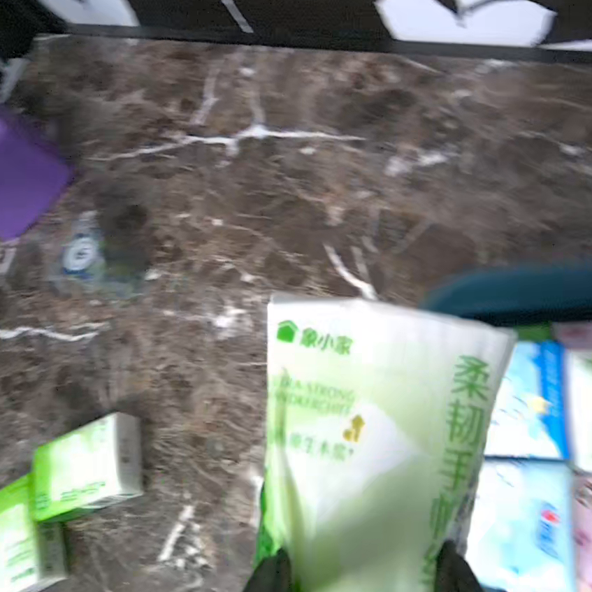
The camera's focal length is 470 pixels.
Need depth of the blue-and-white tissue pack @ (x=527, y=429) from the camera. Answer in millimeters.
223 millimeters
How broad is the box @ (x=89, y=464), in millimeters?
55 millimeters
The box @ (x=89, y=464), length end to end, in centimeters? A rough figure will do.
8 centimeters
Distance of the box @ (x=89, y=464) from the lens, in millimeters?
325 millimeters
